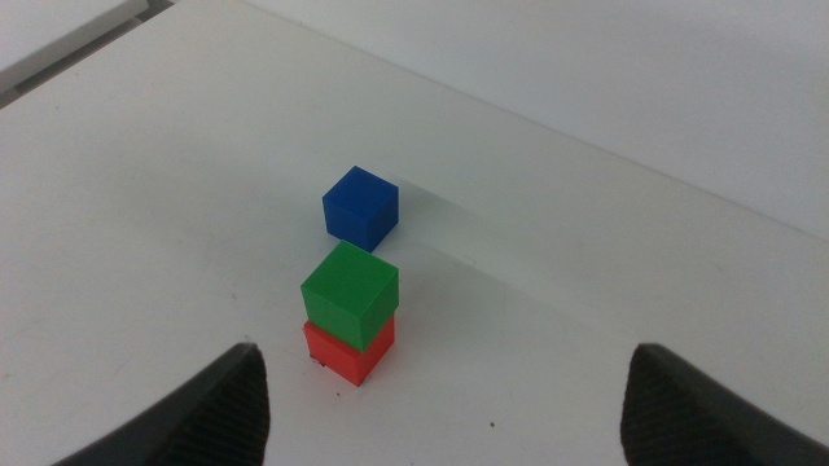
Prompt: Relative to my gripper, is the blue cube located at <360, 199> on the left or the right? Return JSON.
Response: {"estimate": "left"}

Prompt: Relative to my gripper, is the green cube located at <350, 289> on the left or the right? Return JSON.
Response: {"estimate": "left"}

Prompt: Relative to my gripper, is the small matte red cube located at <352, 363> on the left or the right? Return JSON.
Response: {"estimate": "left"}

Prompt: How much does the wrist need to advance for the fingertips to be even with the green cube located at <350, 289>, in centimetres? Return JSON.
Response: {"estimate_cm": 26.3}

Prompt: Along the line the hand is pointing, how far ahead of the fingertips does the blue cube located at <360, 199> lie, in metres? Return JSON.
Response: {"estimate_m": 0.403}

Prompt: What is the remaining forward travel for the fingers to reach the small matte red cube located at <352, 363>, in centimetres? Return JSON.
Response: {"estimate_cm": 27.6}

